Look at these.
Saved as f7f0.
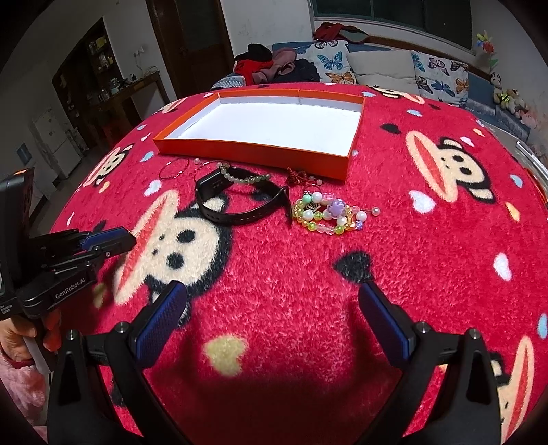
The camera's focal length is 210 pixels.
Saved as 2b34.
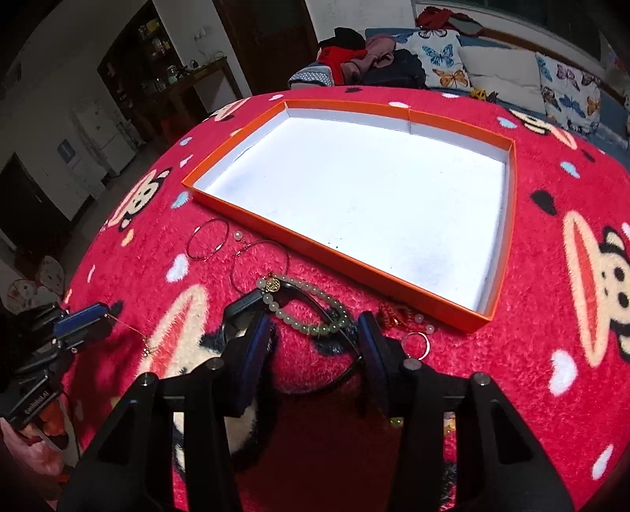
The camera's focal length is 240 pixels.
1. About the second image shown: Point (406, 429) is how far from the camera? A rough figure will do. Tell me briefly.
The distance between the lens and point (406, 429) is 2 in.
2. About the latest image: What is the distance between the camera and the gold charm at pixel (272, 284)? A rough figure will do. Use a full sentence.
The range from the camera to the gold charm at pixel (272, 284) is 6 in.
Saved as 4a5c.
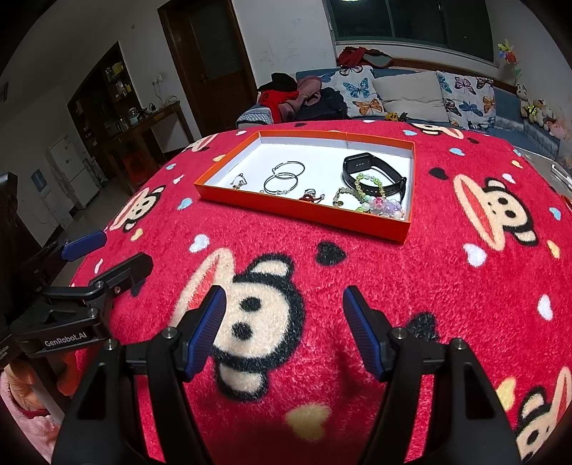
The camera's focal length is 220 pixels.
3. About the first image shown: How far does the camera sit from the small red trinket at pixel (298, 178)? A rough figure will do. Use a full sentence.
The small red trinket at pixel (298, 178) appears at a camera distance of 8 in.
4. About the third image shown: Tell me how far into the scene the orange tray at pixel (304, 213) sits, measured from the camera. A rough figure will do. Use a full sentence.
The z-distance from the camera to the orange tray at pixel (304, 213) is 9 in.
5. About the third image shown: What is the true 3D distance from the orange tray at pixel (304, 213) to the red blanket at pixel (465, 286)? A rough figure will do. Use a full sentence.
The real-world distance between the orange tray at pixel (304, 213) and the red blanket at pixel (465, 286) is approximately 7 in.
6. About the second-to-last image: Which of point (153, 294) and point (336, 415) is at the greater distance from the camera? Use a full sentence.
Seen from the camera, of point (153, 294) and point (336, 415) the further one is point (153, 294).
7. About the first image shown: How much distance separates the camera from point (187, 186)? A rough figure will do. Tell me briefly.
Point (187, 186) sits 9 in from the camera.
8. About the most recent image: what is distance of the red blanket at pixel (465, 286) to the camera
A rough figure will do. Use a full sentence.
Along the camera's viewing axis, the red blanket at pixel (465, 286) is 6 in out.
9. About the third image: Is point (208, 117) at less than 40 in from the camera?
Nope.
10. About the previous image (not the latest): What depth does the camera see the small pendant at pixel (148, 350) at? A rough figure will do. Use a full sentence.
Looking through the camera, the small pendant at pixel (148, 350) is about 6 in away.
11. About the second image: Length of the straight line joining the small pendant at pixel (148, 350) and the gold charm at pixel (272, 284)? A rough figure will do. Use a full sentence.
The 3D distance between the small pendant at pixel (148, 350) and the gold charm at pixel (272, 284) comes to 5 in.
